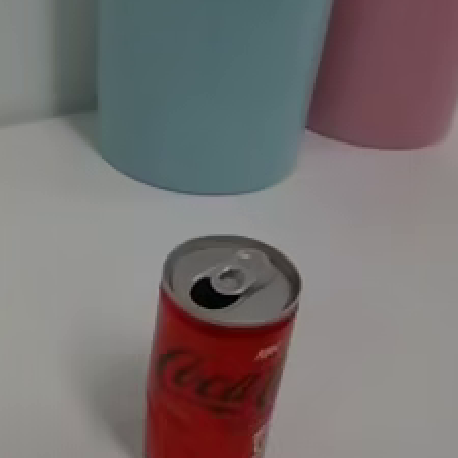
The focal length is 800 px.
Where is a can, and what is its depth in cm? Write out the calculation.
Location: (220, 338)
Opposite edges: (150, 355), (279, 377)
Apparent size = sqrt((279 - 150)**2 + (377 - 355)**2) = 131 px
Real size ~ 5.0 cm
Depth = focal length * real size / apparent size = 800 * 5.0 / 131 = 30.5 cm
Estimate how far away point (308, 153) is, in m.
0.60
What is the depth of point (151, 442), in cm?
33.2
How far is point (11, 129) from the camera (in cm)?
58.5
